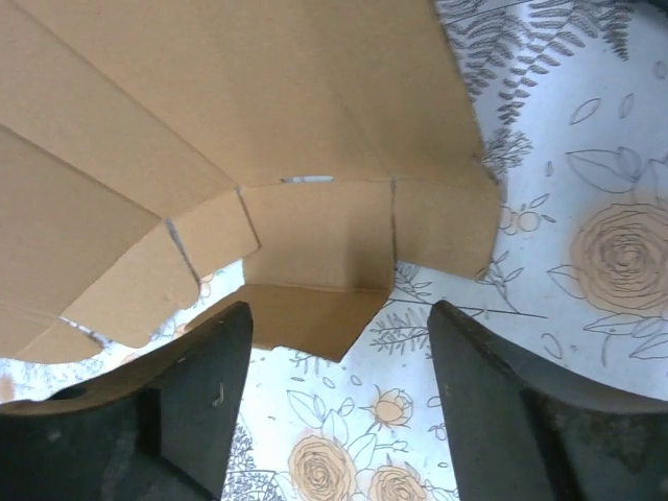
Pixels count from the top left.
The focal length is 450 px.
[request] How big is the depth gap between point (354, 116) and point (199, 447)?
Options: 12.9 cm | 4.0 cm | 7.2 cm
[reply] 7.2 cm
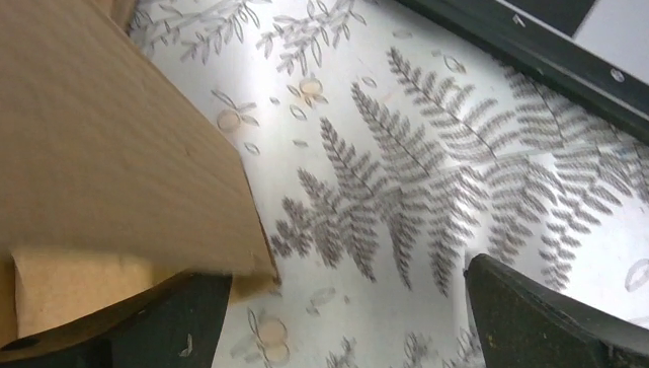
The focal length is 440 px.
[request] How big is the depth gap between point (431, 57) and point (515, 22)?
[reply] 2.3 cm
